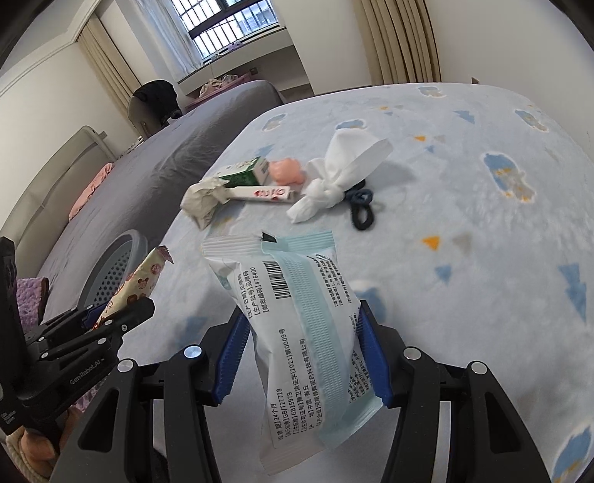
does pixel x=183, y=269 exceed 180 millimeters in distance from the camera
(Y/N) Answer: Y
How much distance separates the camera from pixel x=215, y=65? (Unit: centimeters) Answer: Maybe 183.1 centimeters.
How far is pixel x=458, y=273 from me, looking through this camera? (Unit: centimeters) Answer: Pixel x=458, y=273 sits about 14.4 centimeters away.
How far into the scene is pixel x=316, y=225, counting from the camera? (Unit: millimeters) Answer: Its depth is about 227 millimeters.
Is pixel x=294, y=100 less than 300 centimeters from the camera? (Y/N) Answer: Y
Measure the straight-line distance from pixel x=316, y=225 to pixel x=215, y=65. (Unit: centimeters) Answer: Roughly 255.5 centimeters.
